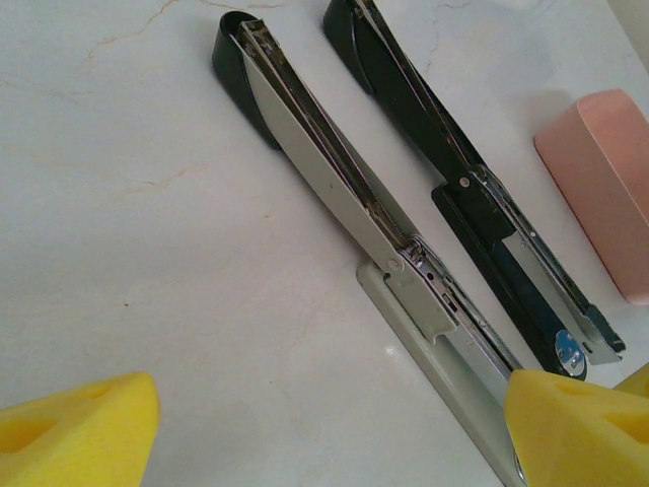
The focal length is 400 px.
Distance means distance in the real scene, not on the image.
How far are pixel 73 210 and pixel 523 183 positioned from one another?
303 mm

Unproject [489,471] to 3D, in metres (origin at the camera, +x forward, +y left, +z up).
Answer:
(0.198, -0.082, -0.114)

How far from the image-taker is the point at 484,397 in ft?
0.646

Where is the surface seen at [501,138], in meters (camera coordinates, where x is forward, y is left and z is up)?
(0.321, -0.143, 0.085)

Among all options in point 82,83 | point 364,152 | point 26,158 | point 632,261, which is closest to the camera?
point 26,158

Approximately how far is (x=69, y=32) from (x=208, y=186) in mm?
90

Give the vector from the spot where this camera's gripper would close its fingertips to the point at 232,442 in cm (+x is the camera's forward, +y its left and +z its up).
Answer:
(5.3, 3.6, -3.9)

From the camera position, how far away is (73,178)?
0.501 ft

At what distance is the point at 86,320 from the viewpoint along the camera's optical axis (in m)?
0.138

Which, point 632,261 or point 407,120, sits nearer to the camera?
point 407,120

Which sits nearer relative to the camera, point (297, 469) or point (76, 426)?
point (76, 426)

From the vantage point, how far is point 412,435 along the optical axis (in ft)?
0.603

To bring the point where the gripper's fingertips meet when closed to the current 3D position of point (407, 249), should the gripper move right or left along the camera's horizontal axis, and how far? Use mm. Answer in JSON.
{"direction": "right", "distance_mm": 37}

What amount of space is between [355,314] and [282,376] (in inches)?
1.88

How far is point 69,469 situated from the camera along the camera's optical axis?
64mm

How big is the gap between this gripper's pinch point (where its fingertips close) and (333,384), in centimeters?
8.5

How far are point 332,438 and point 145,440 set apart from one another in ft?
0.312

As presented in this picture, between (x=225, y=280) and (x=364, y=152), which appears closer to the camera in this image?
(x=225, y=280)

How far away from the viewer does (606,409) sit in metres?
0.070

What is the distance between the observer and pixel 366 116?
249 mm

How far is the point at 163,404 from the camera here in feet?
0.461

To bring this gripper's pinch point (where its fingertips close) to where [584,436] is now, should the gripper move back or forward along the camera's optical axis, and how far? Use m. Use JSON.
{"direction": "back", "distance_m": 0.027}

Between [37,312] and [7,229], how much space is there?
31 millimetres

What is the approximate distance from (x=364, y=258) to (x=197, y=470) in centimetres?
11.9

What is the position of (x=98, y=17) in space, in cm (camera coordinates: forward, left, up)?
(18.3, 10.5, 10.4)

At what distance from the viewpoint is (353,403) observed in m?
0.176

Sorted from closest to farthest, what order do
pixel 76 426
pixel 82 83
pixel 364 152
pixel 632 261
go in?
pixel 76 426
pixel 82 83
pixel 364 152
pixel 632 261
